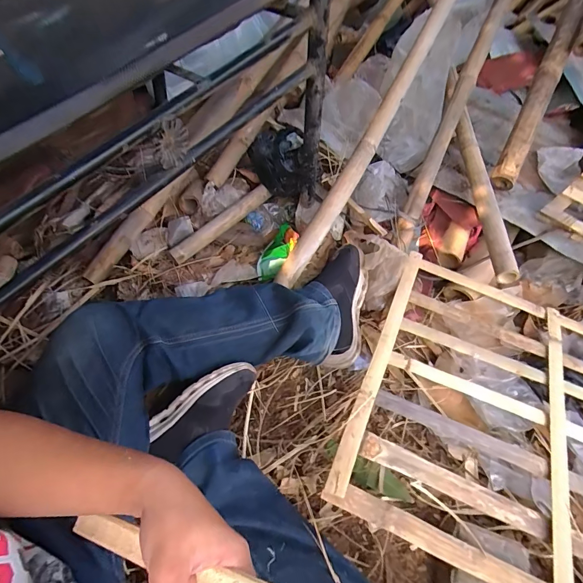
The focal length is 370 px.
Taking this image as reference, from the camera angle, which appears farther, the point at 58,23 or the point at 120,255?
the point at 120,255

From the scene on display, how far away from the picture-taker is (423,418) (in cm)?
57.9

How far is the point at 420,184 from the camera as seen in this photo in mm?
868

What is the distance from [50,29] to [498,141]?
3.580ft

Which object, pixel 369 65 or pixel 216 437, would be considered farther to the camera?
pixel 369 65

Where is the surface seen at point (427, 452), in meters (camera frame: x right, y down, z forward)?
(0.231, 0.274, 0.623)

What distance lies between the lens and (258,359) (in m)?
0.66

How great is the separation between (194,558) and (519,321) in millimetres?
803

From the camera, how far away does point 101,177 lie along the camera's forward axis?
3.071 feet

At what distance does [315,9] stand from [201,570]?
751 mm

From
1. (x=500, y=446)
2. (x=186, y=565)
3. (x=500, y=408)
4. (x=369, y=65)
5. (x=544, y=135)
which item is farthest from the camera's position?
(x=369, y=65)

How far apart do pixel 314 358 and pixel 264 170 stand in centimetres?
49.6

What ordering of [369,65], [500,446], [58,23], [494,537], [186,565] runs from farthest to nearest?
1. [369,65]
2. [500,446]
3. [494,537]
4. [58,23]
5. [186,565]

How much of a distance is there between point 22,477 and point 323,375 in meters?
0.49

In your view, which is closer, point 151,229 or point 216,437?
point 216,437

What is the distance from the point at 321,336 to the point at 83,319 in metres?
0.39

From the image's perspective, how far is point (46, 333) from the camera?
72.7cm

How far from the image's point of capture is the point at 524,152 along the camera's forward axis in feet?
2.98

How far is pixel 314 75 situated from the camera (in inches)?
25.53

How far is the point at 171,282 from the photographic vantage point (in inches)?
31.36

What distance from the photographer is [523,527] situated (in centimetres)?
50.8

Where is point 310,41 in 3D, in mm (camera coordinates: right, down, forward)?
(32, -418, 611)

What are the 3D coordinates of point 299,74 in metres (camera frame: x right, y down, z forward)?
(0.014, -0.375, 0.632)
